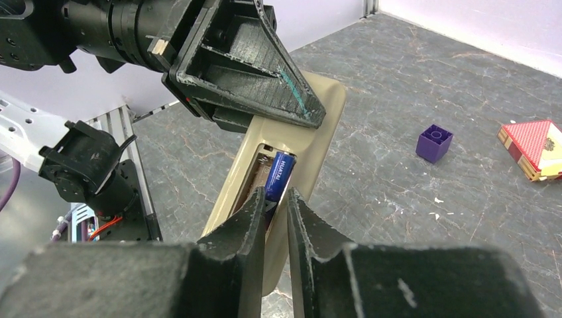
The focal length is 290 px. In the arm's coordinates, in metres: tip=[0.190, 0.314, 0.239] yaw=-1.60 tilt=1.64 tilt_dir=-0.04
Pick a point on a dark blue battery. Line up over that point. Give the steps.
Dark blue battery: at (280, 173)
Spot straight below the gripper: (276, 192)
Error right in the picture ≈ 0.003 m
Error up in the picture ≈ 0.009 m
Picture right, in the arm's axes = (cos(yaw), sin(yaw)) = (cos(-1.60), sin(-1.60)) = (-0.029, -1.000)
Picture up, in the arm's axes = (-sin(yaw), cos(yaw)) = (1.000, -0.029)
Move = error right · picture right + error up · picture up = 0.003 · (-0.029, -1.000) + 0.009 · (1.000, -0.029) = (0.009, -0.003) m
New position = tip + move = (0.190, 0.314) + (0.009, -0.003) = (0.199, 0.311) m
Length of the move = √(0.009² + (-0.003)²) = 0.009 m
Lined up already (within 0.02 m)? 0.009 < 0.02, so yes
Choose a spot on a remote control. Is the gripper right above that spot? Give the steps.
Remote control: at (327, 119)
Spot straight below the gripper: (276, 192)
Error right in the picture ≈ 0.031 m
Error up in the picture ≈ 0.039 m
Picture right, in the arm's axes = (cos(yaw), sin(yaw)) = (cos(-1.60), sin(-1.60)) = (-0.029, -1.000)
Picture up, in the arm's axes = (-sin(yaw), cos(yaw)) = (1.000, -0.029)
Move = error right · picture right + error up · picture up = 0.031 · (-0.029, -1.000) + 0.039 · (1.000, -0.029) = (0.038, -0.032) m
New position = tip + move = (0.190, 0.314) + (0.038, -0.032) = (0.228, 0.282) m
Length of the move = √(0.038² + (-0.032)²) = 0.050 m
Lined up (within 0.02 m)? 0.050 ≥ 0.02, so no
